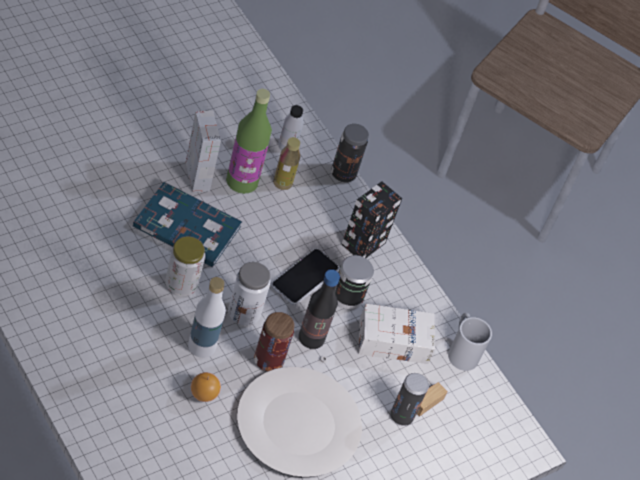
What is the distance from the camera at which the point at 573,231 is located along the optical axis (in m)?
5.052

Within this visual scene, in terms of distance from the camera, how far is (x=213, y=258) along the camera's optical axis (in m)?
3.540

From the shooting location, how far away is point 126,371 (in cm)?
334.0

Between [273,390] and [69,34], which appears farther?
[69,34]

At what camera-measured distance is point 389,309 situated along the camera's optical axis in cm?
349.3

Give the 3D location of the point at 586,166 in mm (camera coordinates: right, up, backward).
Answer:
(872, 241, -5236)

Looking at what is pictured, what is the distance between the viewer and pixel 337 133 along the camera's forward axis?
5.113 meters

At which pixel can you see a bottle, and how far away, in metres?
(287, 164), 3.650 metres

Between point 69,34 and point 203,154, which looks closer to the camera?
point 203,154

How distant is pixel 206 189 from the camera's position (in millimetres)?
3668

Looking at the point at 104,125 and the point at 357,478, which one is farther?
the point at 104,125

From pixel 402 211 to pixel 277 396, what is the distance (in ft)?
5.534

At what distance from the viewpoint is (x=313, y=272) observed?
3.582 m

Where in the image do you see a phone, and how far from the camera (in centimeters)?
[304,276], 357.0 centimeters

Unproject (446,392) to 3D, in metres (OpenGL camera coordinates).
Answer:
(0.271, -0.326, -3.422)

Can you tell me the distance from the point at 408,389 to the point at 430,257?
5.297 feet

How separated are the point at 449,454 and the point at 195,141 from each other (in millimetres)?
901

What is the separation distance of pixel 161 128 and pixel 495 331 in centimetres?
143.4

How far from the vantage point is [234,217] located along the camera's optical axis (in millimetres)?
3621
